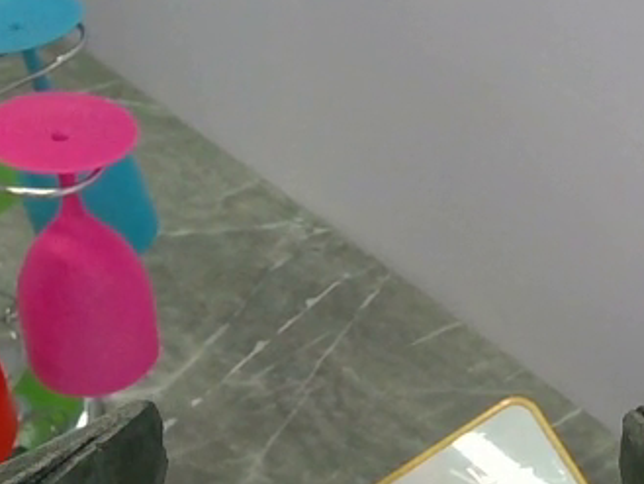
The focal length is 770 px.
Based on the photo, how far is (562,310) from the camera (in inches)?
26.65

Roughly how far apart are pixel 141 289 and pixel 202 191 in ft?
1.292

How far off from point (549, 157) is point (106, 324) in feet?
1.154

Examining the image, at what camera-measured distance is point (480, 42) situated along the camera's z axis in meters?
0.593

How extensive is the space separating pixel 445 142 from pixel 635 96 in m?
0.186

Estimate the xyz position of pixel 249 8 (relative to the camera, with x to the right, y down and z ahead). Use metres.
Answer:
(-0.065, -0.216, 0.758)

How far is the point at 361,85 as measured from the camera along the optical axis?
71.0 cm

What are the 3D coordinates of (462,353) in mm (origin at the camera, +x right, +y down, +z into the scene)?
(141, 111, 755)

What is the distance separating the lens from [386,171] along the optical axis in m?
0.747

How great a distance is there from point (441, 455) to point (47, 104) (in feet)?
1.168

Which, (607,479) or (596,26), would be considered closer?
(596,26)

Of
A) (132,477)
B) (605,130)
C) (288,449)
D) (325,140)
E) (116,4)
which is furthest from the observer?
(116,4)

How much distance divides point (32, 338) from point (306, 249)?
385 millimetres

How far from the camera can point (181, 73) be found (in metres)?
0.896

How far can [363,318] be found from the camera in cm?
77.6

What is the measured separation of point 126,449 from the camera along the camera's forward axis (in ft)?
0.424

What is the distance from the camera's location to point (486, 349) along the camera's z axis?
2.496 ft

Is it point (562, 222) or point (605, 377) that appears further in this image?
point (605, 377)

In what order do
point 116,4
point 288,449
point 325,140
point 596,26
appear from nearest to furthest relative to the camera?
point 596,26 → point 288,449 → point 325,140 → point 116,4

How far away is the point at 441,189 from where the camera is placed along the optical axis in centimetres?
70.7

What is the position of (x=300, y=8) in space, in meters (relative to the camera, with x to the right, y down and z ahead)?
(-0.017, -0.204, 0.711)

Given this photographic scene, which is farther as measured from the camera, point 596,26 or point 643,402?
point 643,402

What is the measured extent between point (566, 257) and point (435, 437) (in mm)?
203
